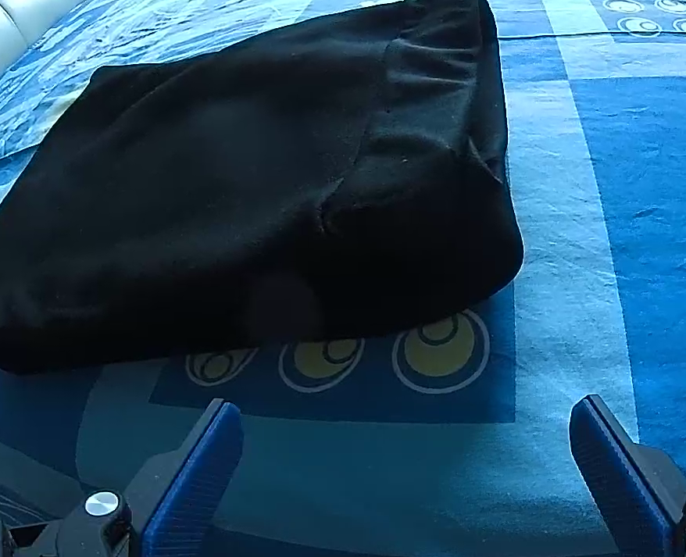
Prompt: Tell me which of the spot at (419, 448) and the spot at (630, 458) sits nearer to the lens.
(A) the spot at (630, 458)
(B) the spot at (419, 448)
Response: A

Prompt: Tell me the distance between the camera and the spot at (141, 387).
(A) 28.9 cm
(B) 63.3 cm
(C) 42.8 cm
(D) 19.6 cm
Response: D

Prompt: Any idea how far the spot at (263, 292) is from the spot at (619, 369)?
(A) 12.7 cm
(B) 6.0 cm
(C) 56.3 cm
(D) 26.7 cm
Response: A

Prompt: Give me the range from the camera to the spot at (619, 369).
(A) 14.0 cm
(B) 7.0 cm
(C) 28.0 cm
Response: A

